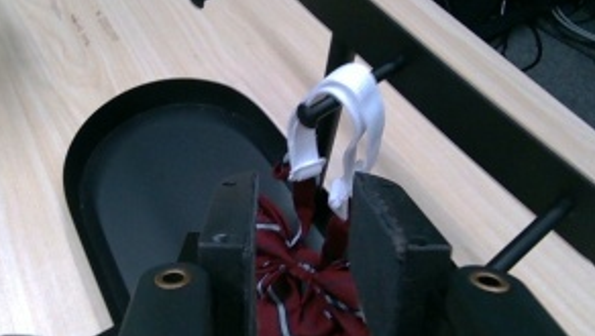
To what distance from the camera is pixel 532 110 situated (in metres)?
0.406

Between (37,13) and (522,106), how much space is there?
0.468 meters

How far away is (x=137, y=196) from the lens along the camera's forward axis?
316 millimetres

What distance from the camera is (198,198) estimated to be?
0.319 metres

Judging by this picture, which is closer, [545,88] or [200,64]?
[200,64]

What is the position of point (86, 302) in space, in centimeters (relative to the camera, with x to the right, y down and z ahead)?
(-13.6, 8.7, 27.2)

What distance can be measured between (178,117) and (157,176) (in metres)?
0.059

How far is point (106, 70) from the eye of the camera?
0.386 meters

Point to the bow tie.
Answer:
(308, 306)

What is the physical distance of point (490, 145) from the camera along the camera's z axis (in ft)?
0.462

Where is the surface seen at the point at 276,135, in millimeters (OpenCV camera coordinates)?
(-17, -24, 329)

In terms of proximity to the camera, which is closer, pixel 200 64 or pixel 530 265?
pixel 530 265

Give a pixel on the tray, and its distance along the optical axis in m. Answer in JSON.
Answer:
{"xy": [125, 176], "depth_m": 0.324}

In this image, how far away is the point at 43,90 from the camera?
0.367 metres

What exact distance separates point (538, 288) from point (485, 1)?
1.185 meters

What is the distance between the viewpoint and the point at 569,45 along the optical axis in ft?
5.063

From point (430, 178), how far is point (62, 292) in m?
0.278

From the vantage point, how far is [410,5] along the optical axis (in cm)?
47.7

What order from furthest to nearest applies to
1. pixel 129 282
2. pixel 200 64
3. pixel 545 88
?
pixel 545 88 → pixel 200 64 → pixel 129 282
